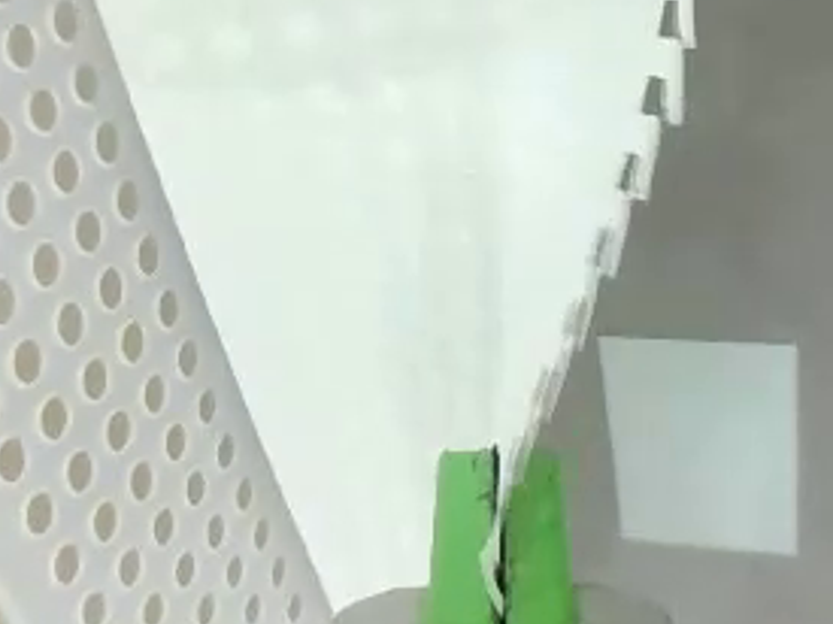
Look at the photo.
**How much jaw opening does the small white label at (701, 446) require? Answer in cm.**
~3.6 centimetres

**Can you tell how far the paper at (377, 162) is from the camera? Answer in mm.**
~190 millimetres

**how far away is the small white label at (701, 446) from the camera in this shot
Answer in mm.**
~200 millimetres

